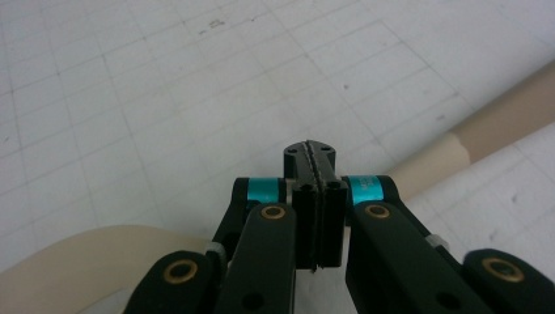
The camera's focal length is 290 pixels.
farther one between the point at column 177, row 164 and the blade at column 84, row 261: the point at column 177, row 164
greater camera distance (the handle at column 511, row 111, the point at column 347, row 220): the handle at column 511, row 111
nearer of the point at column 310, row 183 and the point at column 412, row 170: the point at column 310, row 183
